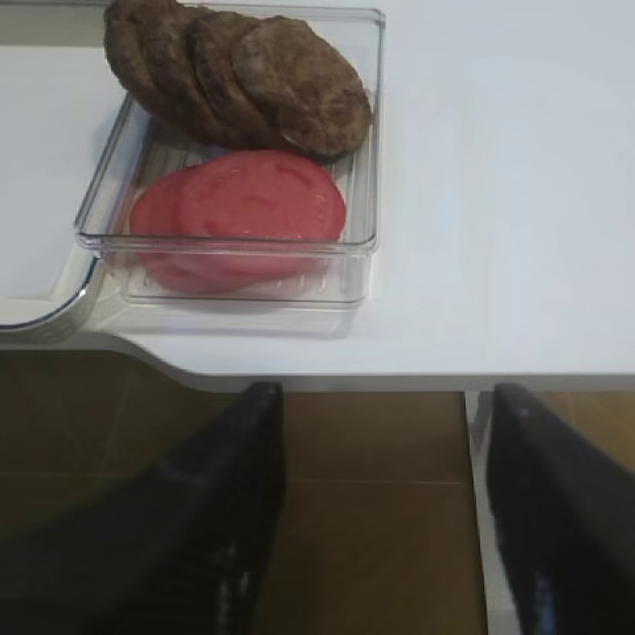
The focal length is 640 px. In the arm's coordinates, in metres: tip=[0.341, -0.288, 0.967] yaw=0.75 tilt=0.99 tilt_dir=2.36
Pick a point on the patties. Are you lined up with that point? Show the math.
Patties: pixel (241, 73)
Going straight down, the gripper lands at: (406, 596)
Error right in the image: about -0.081 m
Error up in the image: about 0.236 m
Image right, in the arm's axes = (cos(yaw), sin(yaw)) = (cos(0.75), sin(0.75)) = (0.732, 0.682)
Image up, in the arm's axes = (-sin(yaw), cos(yaw)) = (-0.682, 0.732)
Move = error right * image right + error up * image up = -0.081 * (0.732, 0.682) + 0.236 * (-0.682, 0.732) = (-0.220, 0.118) m
Goal = tip + move = (0.341, -0.288) + (-0.220, 0.118) = (0.121, -0.170) m
Distance to move = sqrt((-0.220)^2 + 0.118^2) = 0.250 m
Lined up (within 0.02 m)? 0.250 >= 0.02, so no
